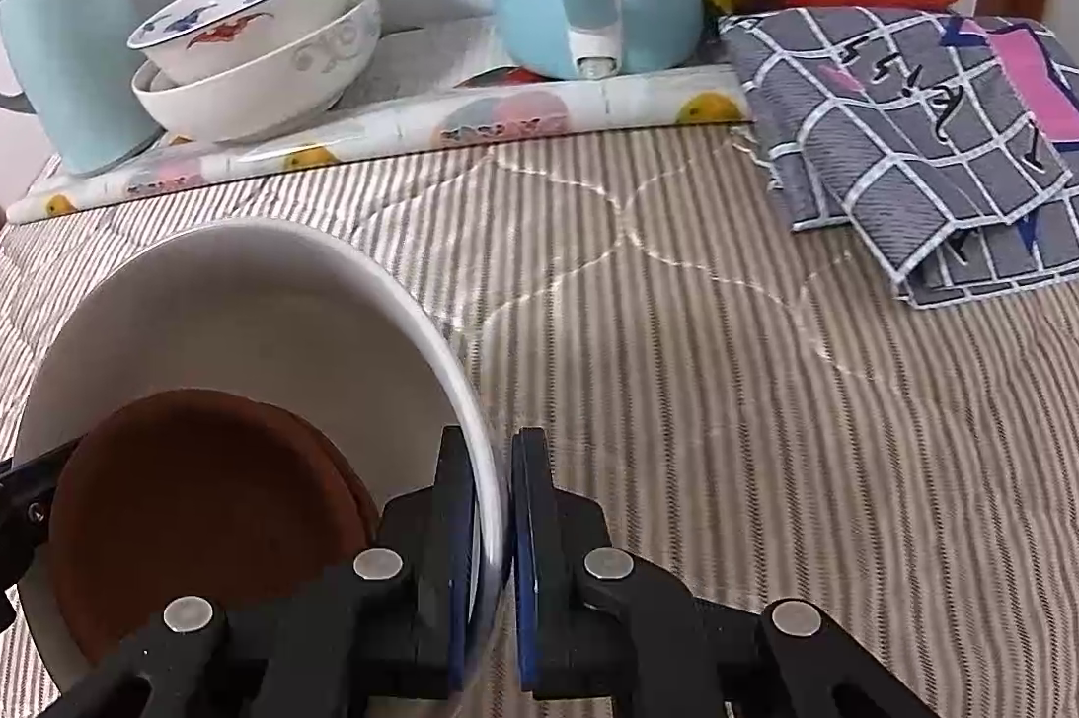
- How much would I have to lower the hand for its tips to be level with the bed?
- 4.2 in
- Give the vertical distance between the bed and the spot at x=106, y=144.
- 1.1 in
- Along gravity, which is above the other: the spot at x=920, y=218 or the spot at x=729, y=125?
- The spot at x=920, y=218
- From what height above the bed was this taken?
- 9.0 in
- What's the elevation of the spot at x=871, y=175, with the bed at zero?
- 2.1 in
